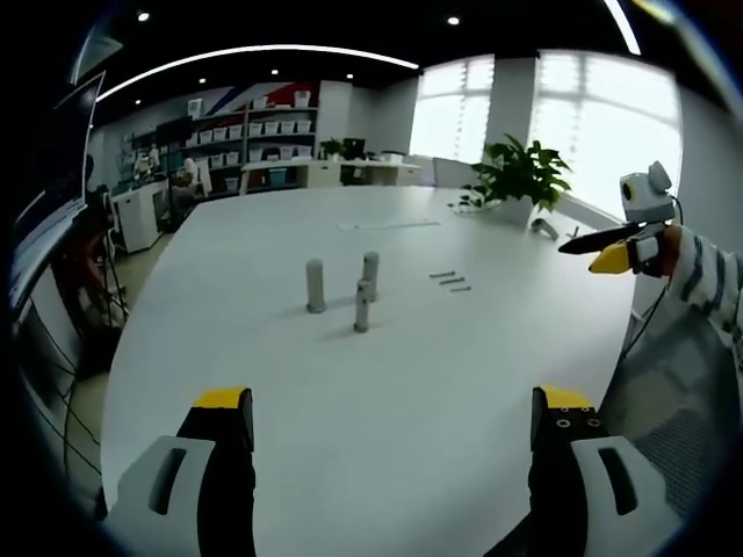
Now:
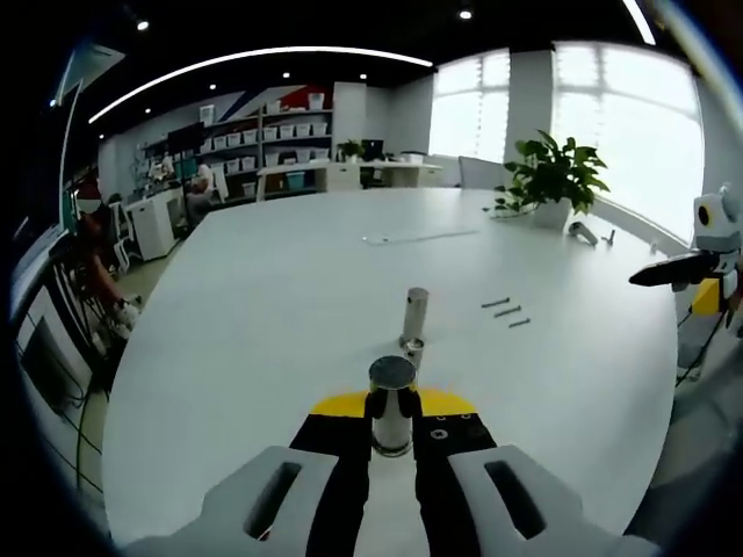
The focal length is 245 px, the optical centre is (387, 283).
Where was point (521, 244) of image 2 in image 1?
[479, 234]
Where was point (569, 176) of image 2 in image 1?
[533, 176]
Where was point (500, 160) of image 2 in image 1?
[477, 162]
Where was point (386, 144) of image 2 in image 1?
[367, 143]
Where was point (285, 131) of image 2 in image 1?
[269, 128]
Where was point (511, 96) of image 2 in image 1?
[492, 101]
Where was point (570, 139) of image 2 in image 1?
[536, 142]
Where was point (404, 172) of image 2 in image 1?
[383, 171]
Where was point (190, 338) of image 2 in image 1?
[193, 297]
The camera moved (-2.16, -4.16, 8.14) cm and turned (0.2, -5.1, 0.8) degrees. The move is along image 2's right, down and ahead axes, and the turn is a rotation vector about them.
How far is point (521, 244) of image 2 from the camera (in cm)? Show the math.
Same point in image 1: (479, 234)
Lens distortion: too large to triangulate
Depth by eye ≈ 54.9 cm
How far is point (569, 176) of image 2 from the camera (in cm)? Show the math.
Same point in image 1: (533, 176)
Lens distortion: too large to triangulate
Depth by eye ≈ 62.9 cm
